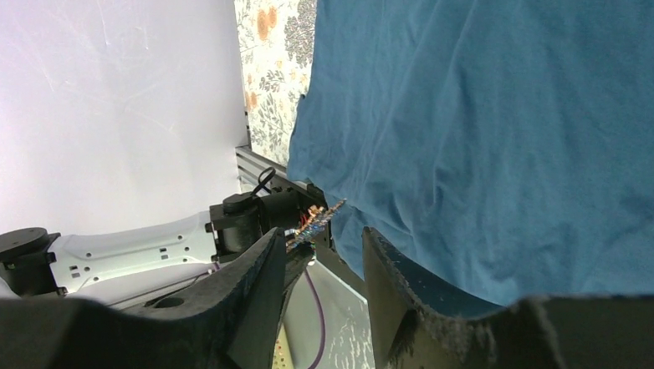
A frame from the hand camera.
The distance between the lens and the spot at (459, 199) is 11.8 in.
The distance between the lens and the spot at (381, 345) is 4.0 in.
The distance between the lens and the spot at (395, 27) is 12.9 in.
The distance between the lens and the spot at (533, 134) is 9.5 in.
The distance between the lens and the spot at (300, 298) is 26.8 in.
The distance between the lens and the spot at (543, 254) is 9.7 in.
